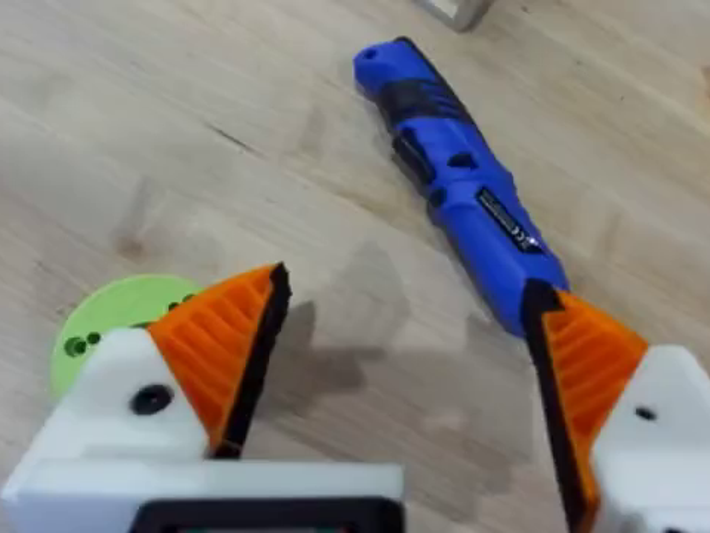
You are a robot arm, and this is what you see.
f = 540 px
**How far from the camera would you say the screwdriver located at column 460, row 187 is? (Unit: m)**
0.301 meters.

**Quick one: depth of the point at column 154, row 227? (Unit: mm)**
312 millimeters.

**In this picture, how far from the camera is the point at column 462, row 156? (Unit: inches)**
12.0 inches.

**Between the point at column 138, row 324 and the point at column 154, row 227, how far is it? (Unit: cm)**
6.6 centimeters.

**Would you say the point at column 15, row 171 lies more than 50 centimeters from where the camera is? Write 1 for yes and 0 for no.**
0

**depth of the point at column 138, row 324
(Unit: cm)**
27.0 centimeters.

